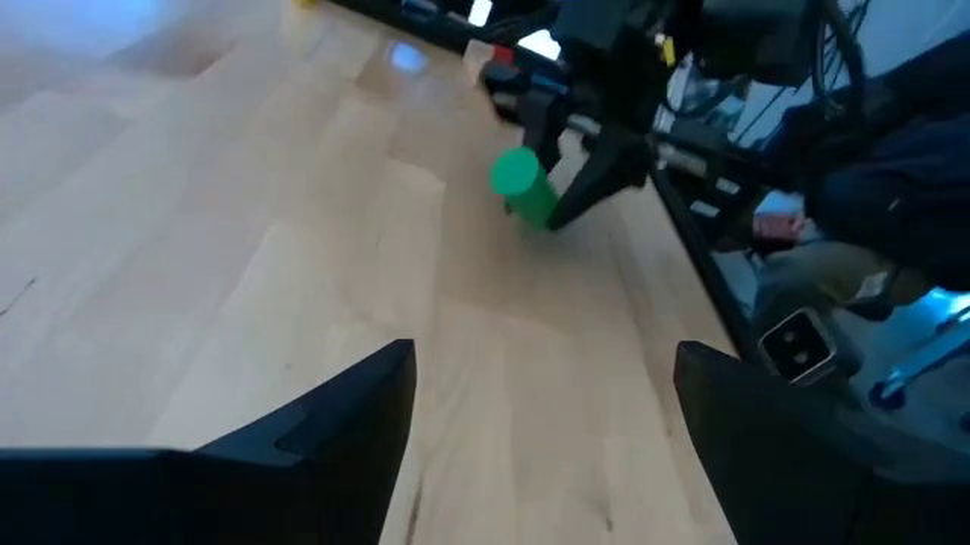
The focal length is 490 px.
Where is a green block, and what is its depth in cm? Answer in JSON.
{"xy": [520, 182], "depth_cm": 29.7}
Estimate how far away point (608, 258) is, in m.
0.378
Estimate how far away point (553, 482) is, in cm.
21.6
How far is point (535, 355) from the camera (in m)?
0.270
